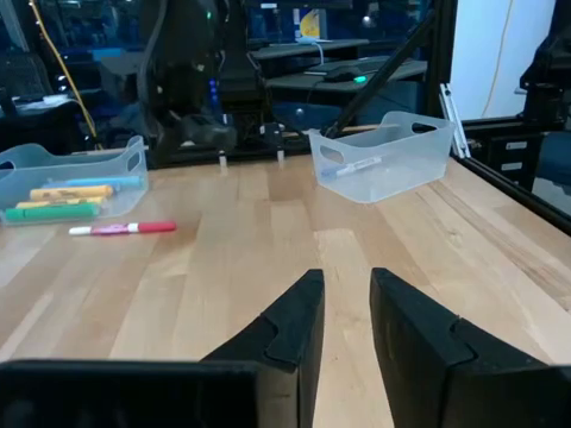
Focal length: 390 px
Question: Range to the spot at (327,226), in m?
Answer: Somewhere near 0.482 metres.

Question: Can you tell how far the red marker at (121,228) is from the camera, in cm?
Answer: Estimated at 51.8 centimetres.

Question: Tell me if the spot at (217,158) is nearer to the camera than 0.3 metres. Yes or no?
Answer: no

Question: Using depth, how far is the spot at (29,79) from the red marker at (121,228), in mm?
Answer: About 2778 millimetres.

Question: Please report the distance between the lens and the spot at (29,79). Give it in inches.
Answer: Estimated at 105.4 inches.

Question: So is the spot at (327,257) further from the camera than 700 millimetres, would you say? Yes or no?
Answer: no

